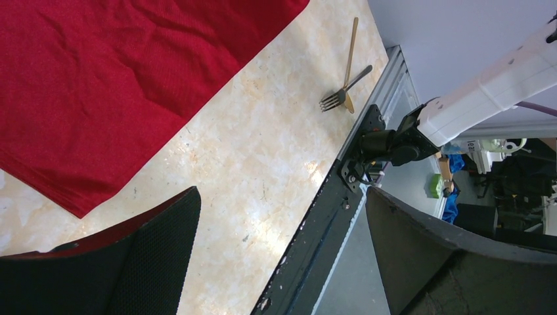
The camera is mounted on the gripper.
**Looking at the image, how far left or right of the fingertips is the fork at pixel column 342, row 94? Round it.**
0.11m right or so.

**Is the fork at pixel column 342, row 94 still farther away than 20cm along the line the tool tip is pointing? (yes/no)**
Yes.

